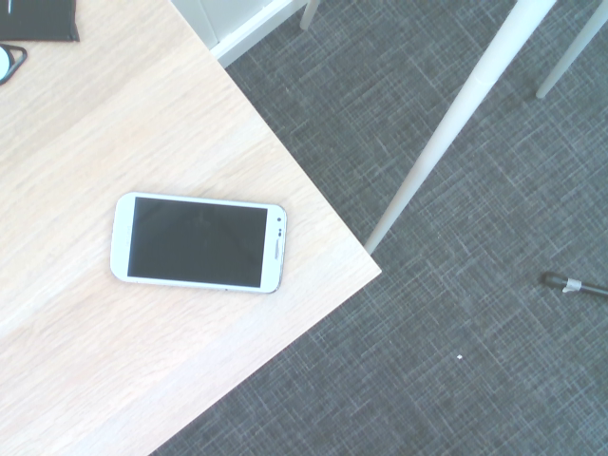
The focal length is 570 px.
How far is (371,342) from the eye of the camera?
4.069ft

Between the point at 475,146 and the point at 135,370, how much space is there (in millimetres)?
1014

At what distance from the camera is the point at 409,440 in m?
1.23

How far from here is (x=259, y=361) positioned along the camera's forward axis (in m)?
0.44

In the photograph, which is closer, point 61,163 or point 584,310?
point 61,163

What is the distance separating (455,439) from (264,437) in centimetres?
40.5

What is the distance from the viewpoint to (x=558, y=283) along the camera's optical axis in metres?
1.23

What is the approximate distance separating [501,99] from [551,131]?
5.12 inches

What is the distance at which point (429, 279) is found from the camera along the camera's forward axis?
1251 millimetres

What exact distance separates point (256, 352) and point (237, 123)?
178 mm

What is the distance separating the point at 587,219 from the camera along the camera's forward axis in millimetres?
1264

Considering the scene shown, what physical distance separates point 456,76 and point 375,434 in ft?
2.66

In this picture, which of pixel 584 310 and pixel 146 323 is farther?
pixel 584 310

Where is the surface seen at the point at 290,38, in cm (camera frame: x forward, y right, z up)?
(131.8, -3.4, 42.0)

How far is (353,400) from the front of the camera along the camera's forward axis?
1235 millimetres

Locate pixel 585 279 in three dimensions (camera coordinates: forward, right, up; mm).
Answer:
(1250, 603, -123)

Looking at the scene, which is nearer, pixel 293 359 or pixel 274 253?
pixel 274 253

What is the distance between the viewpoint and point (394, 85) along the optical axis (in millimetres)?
1315

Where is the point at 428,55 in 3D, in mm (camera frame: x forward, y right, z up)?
(1319, 281, 381)

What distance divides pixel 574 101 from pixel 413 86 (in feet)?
1.15

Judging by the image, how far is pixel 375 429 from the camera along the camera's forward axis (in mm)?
1233
